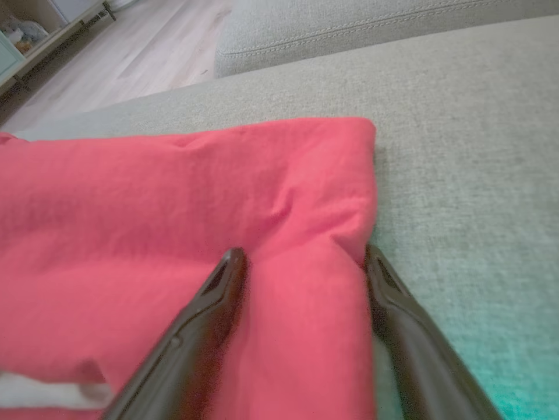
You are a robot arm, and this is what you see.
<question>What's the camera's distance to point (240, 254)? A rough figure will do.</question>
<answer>10 centimetres</answer>
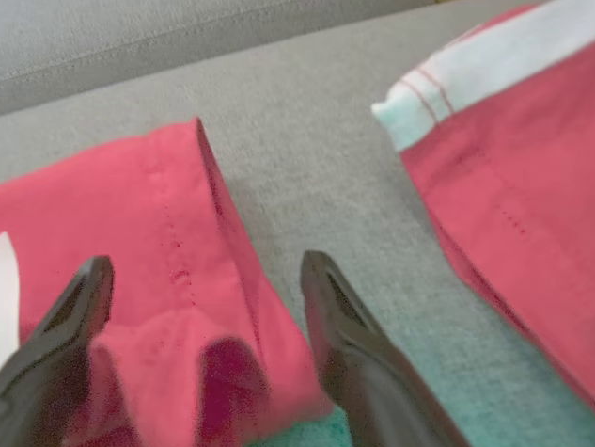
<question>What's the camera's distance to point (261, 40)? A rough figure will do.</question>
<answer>39 centimetres</answer>
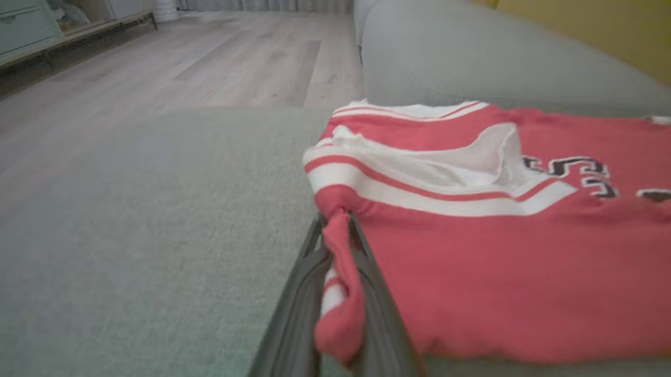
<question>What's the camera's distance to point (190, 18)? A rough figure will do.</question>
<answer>250 centimetres</answer>
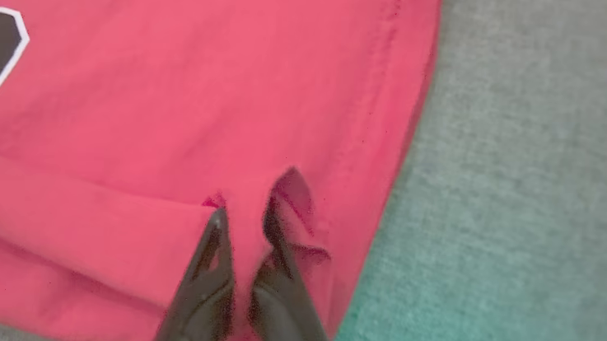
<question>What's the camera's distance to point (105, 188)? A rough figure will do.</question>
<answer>11 centimetres</answer>
